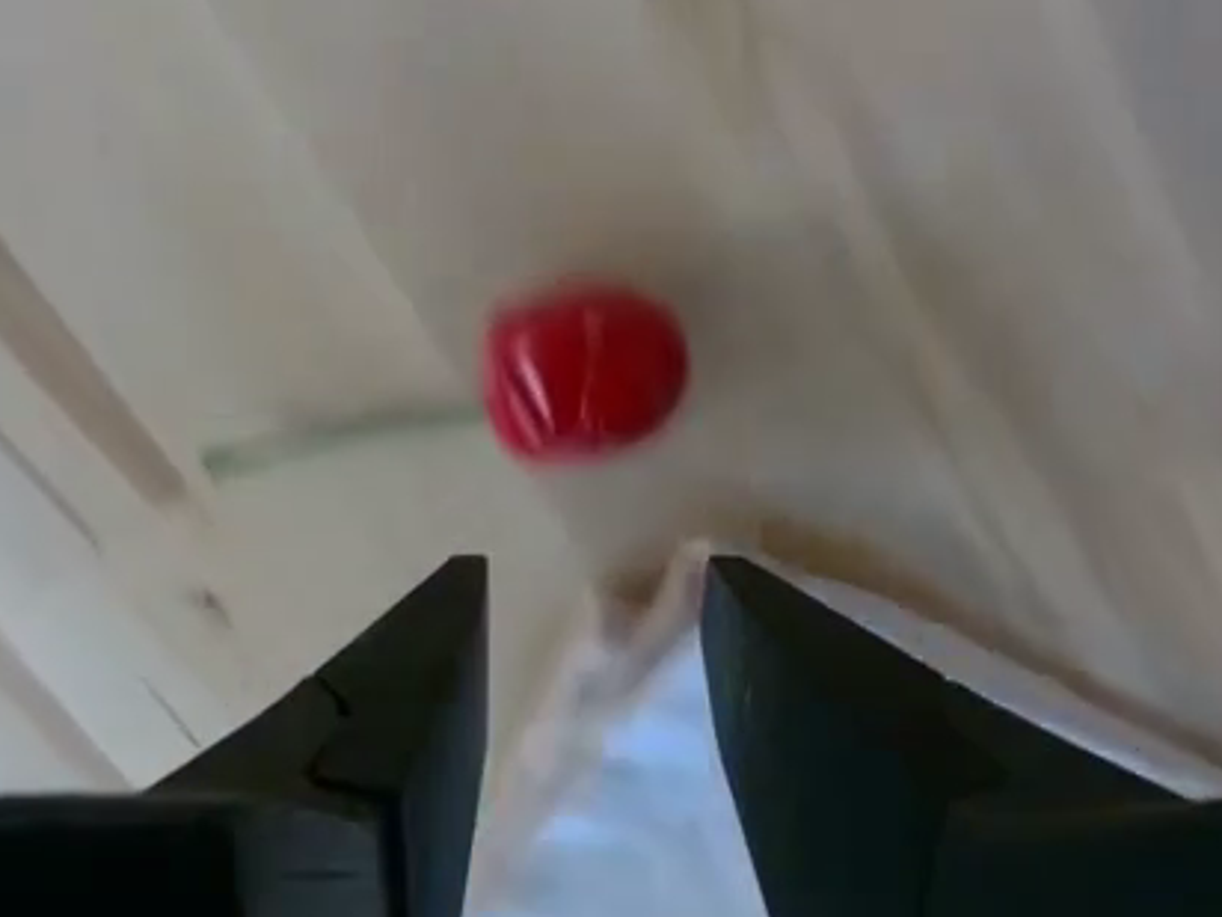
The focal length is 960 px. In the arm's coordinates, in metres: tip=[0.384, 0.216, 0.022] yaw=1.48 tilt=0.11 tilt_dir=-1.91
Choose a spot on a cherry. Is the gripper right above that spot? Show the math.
Cherry: pixel (582, 369)
Going straight down, the gripper lands at: (621, 495)
Gap right in the picture ≈ -0.005 m
Gap up in the picture ≈ 0.023 m
Picture right, in the arm's axes = (cos(yaw), sin(yaw)) = (cos(1.48), sin(1.48)) = (0.091, 0.996)
Picture up, in the arm's axes = (-sin(yaw), cos(yaw)) = (-0.996, 0.091)
Move = gap right × picture right + gap up × picture up = -0.005 × (0.091, 0.996) + 0.023 × (-0.996, 0.091) = (-0.023, -0.003) m
New position = tip + move = (0.384, 0.216) + (-0.023, -0.003) = (0.361, 0.213) m
Length of the move = √((-0.023)² + (-0.003)²) = 0.023 m
Lined up (within 0.02 m)? 0.023 ≥ 0.02, so no
